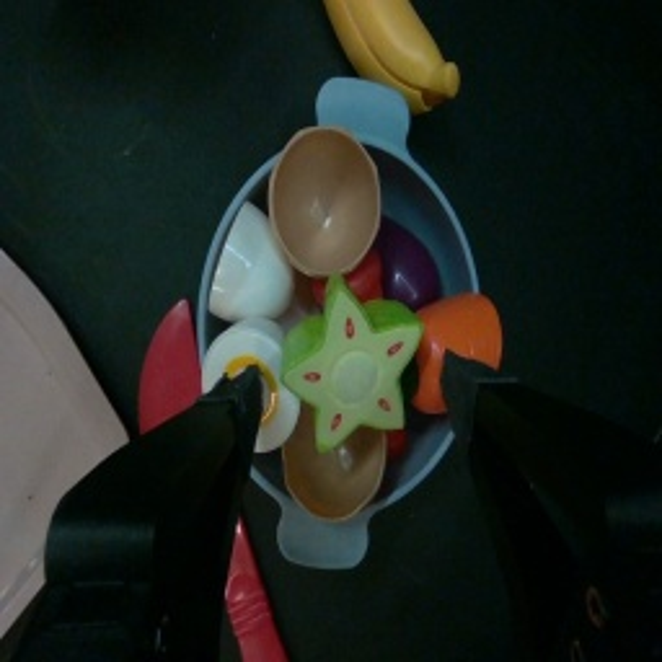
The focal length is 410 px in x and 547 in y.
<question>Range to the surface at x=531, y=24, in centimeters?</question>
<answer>30.3cm</answer>
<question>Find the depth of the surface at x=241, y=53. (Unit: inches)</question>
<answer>11.2in</answer>
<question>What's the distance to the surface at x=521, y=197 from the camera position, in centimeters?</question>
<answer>30.4cm</answer>
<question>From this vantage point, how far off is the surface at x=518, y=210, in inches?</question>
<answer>12.0in</answer>
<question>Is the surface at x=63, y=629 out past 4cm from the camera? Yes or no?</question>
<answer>Yes</answer>
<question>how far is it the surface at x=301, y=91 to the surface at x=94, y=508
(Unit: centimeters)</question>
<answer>26.3cm</answer>
